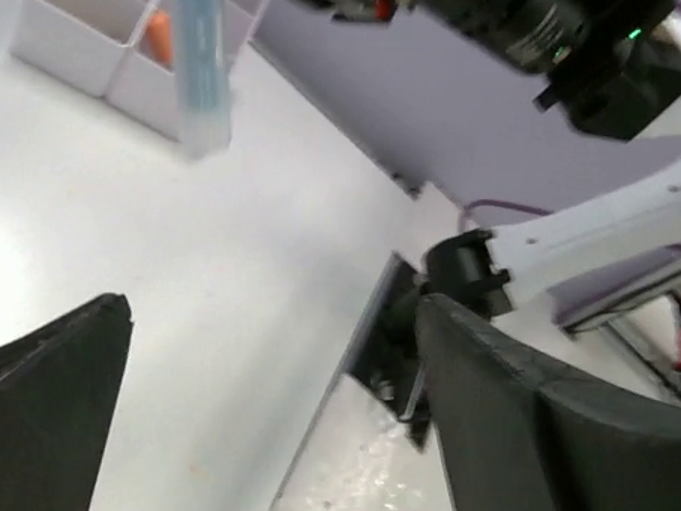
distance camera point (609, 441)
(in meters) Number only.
0.063
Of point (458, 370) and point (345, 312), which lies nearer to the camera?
point (458, 370)
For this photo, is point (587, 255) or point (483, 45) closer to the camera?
point (483, 45)
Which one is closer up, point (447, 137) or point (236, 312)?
point (236, 312)
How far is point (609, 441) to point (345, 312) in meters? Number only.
0.561
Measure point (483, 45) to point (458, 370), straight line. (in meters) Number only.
0.234
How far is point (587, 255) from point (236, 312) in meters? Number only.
0.310
